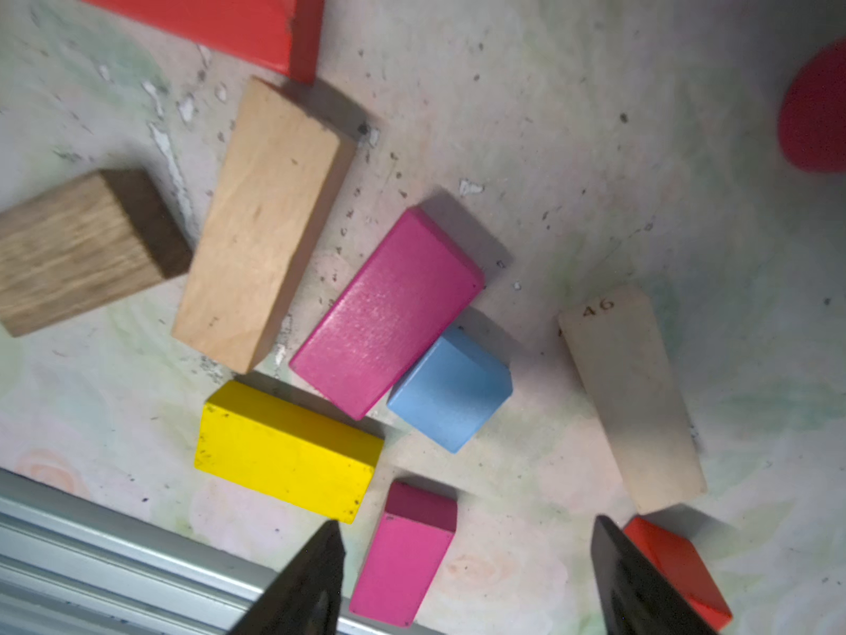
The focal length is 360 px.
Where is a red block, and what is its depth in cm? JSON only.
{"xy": [670, 552], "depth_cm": 13.7}
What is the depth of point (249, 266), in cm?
9.9
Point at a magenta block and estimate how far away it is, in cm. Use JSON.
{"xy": [416, 283], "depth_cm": 9.8}
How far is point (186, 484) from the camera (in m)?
0.150
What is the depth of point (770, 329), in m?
0.116
